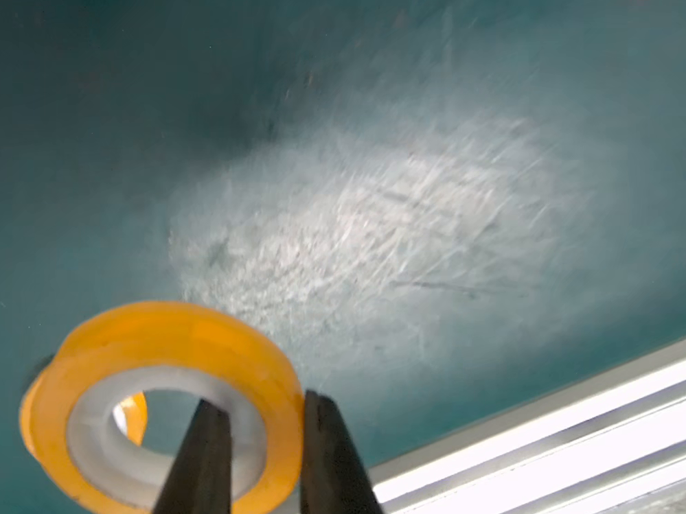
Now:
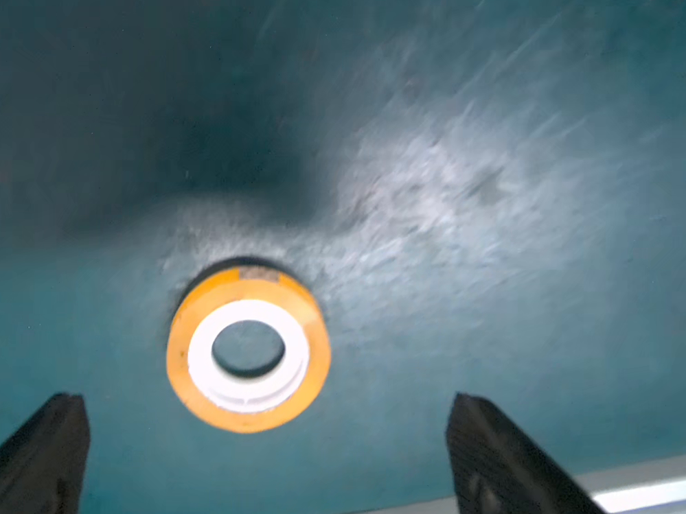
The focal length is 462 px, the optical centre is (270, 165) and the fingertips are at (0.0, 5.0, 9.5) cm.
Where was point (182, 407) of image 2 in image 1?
[74, 502]
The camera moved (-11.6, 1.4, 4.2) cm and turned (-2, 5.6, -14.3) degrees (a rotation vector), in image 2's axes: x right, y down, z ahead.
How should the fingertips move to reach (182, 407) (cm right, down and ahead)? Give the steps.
Same point in image 1: (74, 502)
Lens distortion: small
Corrected for the turn = (74, 502) rotated by (2, -5.6, 14.3) degrees = (-56, 430)
Parallax in x = -56 - 182 = -238 px
Pixels from centre = -56 - 270 = -326 px
Depth = (focal length * move right - pixels from centre * move ahead) / parallax = (462 * (-11.6) - (-326) * 4.2) / (-238) = (-5359.2 - (-1369.2)) / (-238) = -3990 / (-238) = 16.8 cm
Right of the camera ≈ -3.2 cm
Down from the camera ≈ 8.3 cm
Offset = (right, down, depth) - fingertips = (-3.2, 8.3, 16.8) - (0.0, 5.0, 9.5) = (-3.2, 3.3, 7.3) cm
Between the fingers? no
